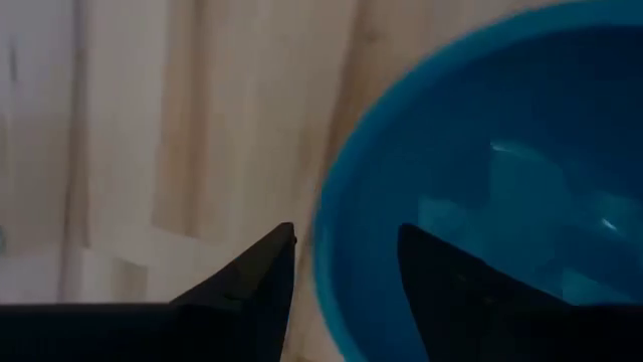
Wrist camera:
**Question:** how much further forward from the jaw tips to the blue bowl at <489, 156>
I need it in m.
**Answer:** 0.052 metres

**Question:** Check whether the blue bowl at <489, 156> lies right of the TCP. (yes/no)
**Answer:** yes

